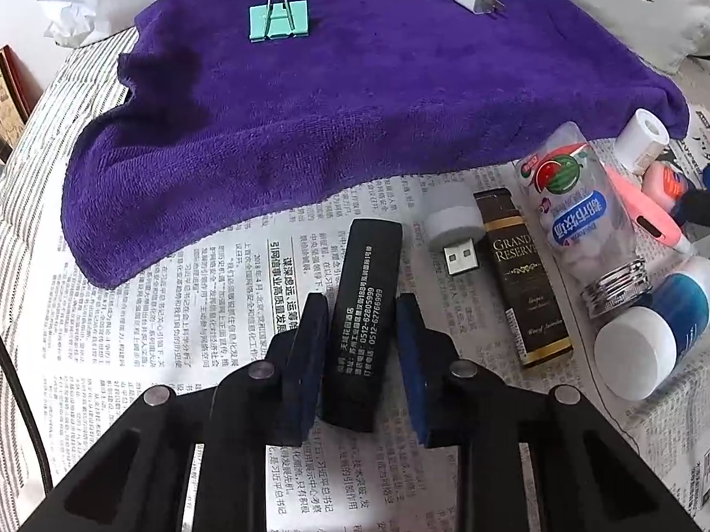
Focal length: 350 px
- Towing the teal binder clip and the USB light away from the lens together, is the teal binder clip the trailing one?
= no
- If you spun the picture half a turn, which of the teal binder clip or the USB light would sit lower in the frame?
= the teal binder clip
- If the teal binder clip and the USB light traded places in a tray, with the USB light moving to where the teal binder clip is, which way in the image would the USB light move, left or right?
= left
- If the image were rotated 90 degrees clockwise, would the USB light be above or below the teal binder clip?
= below
